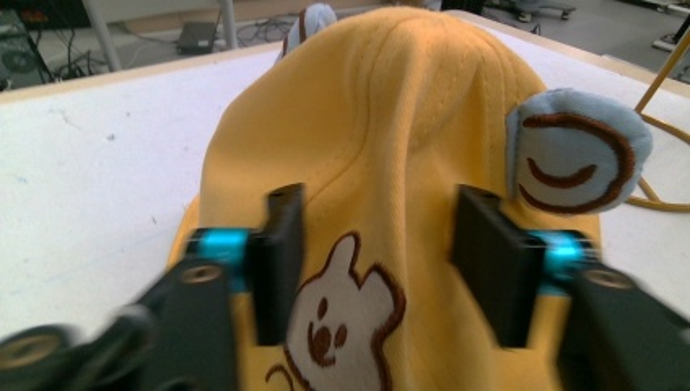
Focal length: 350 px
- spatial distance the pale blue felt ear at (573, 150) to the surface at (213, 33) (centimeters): 244
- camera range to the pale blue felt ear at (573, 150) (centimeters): 11
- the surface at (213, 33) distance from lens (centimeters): 216
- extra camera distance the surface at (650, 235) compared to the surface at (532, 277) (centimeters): 15
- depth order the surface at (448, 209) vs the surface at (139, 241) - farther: surface at (139, 241)
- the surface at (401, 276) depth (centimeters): 10
